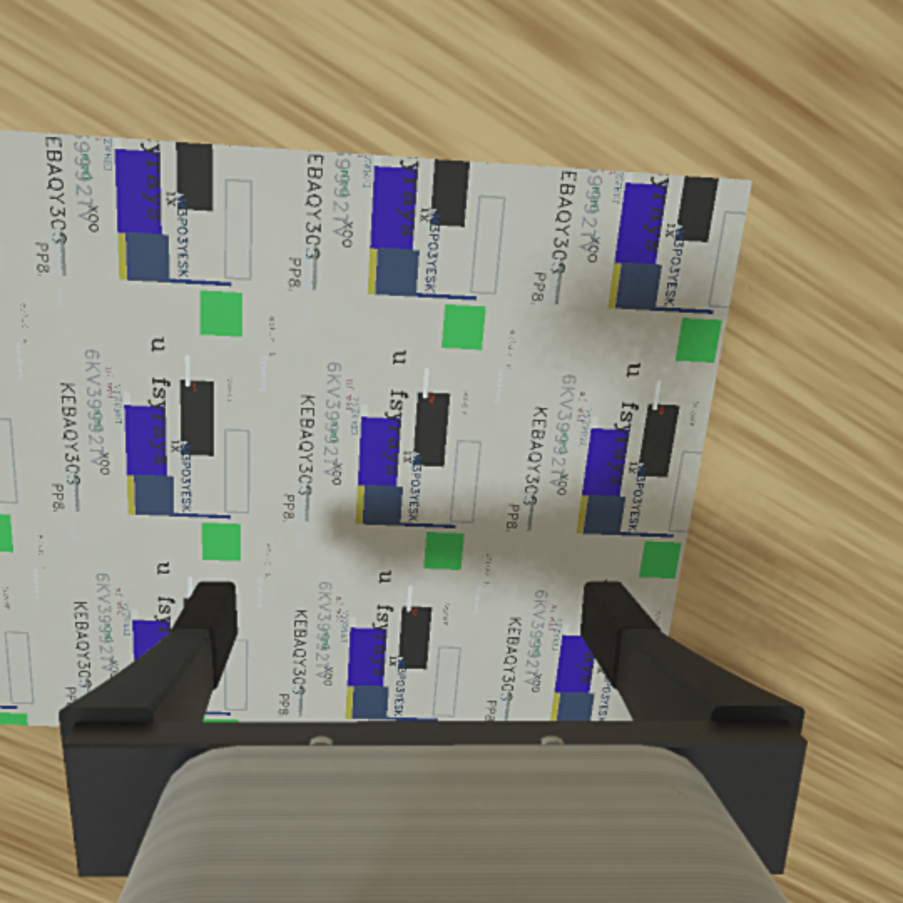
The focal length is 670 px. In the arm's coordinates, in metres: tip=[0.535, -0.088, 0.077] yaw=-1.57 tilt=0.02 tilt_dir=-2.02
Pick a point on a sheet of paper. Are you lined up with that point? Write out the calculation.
Sheet of paper: pixel (258, 413)
Going straight down, the gripper lands at: (392, 507)
Error right in the picture ≈ -0.046 m
Error up in the picture ≈ 0.034 m
Picture right, in the arm's axes = (cos(yaw), sin(yaw)) = (cos(-1.57), sin(-1.57)) = (0.001, -1.000)
Picture up, in the arm's axes = (-sin(yaw), cos(yaw)) = (1.000, 0.001)
Move = error right × picture right + error up × picture up = -0.046 × (0.001, -1.000) + 0.034 × (1.000, 0.001) = (0.034, 0.046) m
New position = tip + move = (0.535, -0.088) + (0.034, 0.046) = (0.569, -0.042) m
Distance to move = √(0.034² + 0.046²) = 0.057 m
Lined up (within 0.02 m)? 0.057 ≥ 0.02, so no
